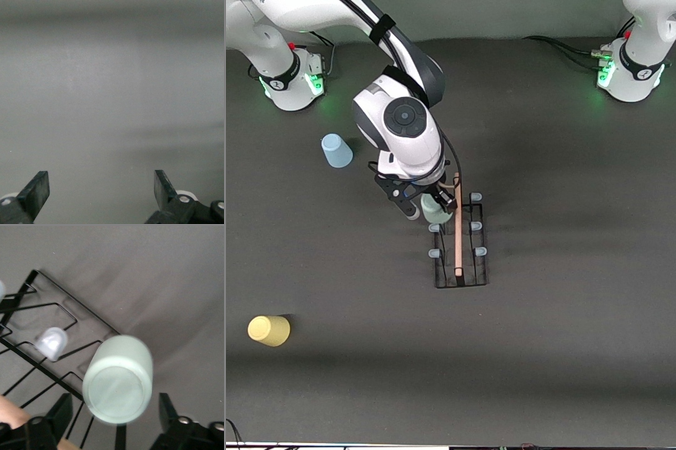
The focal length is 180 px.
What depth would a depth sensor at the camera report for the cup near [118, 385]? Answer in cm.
14.2
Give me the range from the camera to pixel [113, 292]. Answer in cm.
28.3
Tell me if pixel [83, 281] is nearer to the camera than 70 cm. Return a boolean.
True
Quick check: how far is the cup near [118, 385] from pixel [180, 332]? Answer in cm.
18.6
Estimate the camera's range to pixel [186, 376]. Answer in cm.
30.1
